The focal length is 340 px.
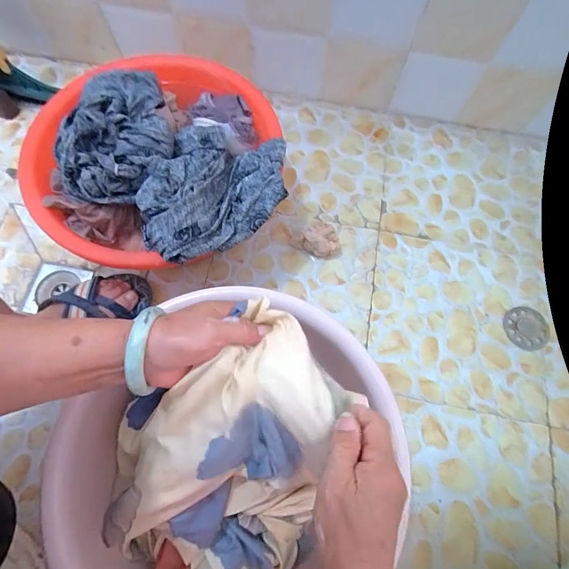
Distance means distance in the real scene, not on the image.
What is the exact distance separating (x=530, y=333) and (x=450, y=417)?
204mm

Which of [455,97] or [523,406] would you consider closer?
[523,406]

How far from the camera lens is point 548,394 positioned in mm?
546

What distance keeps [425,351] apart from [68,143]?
61.2 cm

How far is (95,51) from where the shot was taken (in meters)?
0.702

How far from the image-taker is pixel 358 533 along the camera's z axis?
23.7 cm

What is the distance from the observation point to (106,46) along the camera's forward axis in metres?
0.691

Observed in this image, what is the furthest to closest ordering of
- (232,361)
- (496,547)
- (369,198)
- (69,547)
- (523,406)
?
1. (369,198)
2. (523,406)
3. (496,547)
4. (69,547)
5. (232,361)

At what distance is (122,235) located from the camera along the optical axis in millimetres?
517

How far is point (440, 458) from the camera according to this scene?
51.3 cm

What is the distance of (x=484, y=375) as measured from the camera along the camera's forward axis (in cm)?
55.7

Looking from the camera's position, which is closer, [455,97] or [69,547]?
[69,547]

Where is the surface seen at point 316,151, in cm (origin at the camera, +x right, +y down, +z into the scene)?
(6.5, -27.2, 70.5)

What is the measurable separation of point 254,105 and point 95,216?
1.021 feet

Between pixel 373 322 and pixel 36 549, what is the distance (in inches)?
22.82

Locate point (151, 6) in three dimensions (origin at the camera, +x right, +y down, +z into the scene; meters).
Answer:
(-0.228, -0.478, 0.590)

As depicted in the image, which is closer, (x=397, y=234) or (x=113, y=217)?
(x=113, y=217)

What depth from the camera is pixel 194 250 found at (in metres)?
0.443

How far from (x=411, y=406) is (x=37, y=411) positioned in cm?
58.6

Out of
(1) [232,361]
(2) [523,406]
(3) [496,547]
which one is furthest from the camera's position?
(2) [523,406]

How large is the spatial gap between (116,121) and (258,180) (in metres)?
0.208

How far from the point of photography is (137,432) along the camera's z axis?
0.385 meters

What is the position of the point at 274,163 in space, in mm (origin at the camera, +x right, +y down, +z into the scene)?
(-15, -177, 504)
